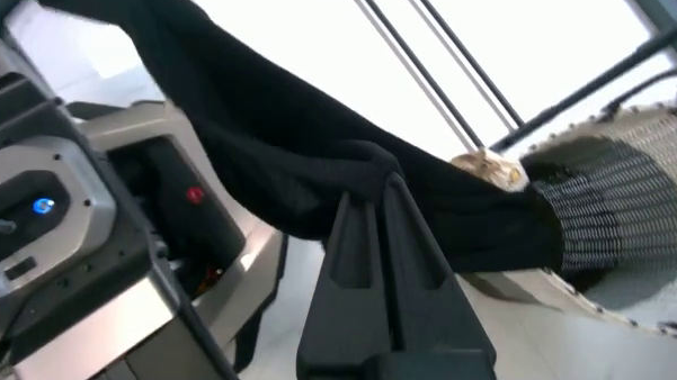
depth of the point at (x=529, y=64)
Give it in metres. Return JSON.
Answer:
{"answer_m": 1.063}
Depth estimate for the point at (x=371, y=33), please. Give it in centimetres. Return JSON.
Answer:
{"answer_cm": 104.0}
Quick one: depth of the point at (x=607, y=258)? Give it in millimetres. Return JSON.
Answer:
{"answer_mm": 841}
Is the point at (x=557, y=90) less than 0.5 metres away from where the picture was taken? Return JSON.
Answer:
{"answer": false}
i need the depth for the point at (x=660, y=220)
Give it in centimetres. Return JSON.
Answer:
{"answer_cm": 75.4}
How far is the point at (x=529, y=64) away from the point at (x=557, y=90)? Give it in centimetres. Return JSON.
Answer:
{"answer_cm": 11.0}
